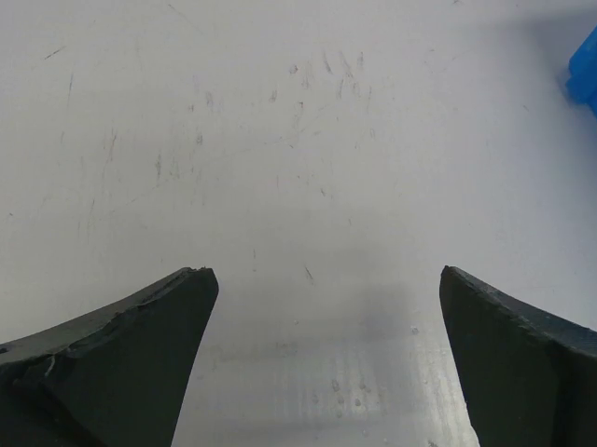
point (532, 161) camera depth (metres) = 0.213
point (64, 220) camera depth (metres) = 0.217
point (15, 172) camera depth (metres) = 0.228
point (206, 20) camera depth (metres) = 0.257
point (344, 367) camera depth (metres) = 0.187
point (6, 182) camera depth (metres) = 0.226
